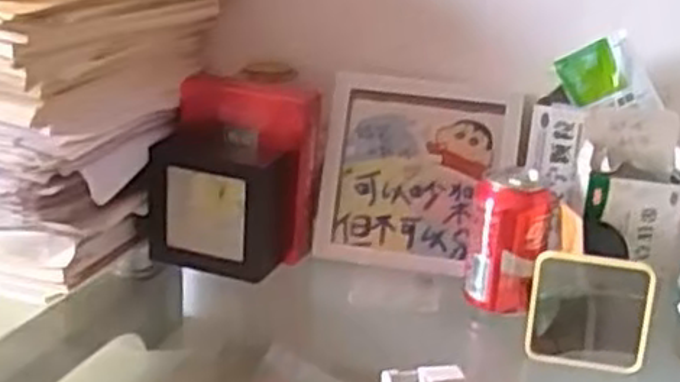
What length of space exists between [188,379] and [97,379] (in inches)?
4.77

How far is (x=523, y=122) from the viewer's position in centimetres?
83.0

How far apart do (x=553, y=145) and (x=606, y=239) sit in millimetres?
93

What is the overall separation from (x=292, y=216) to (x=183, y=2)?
0.216m

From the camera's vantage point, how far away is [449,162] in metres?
0.853

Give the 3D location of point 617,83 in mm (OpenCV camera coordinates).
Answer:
(230, -89, 771)

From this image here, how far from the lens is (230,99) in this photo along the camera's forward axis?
2.700 ft

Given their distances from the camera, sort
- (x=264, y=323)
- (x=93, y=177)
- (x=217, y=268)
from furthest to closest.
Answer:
(x=264, y=323)
(x=217, y=268)
(x=93, y=177)

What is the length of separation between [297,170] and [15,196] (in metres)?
0.229

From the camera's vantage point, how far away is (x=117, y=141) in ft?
2.483

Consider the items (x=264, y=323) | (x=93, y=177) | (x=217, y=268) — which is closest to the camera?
(x=93, y=177)

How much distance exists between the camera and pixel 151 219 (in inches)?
32.36

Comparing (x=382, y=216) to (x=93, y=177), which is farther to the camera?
(x=382, y=216)

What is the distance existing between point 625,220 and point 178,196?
389mm

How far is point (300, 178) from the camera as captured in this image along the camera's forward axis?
0.824 meters

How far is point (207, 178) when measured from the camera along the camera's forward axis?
2.753 ft

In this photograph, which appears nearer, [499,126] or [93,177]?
[93,177]

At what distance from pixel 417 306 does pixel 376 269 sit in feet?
0.257

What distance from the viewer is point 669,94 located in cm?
76.2

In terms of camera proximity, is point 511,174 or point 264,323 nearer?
point 511,174

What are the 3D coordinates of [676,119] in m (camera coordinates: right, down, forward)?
(0.276, -0.059, 0.761)

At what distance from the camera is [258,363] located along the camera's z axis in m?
0.974

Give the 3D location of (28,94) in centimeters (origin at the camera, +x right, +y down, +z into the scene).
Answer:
(-23.0, -7.1, 70.3)
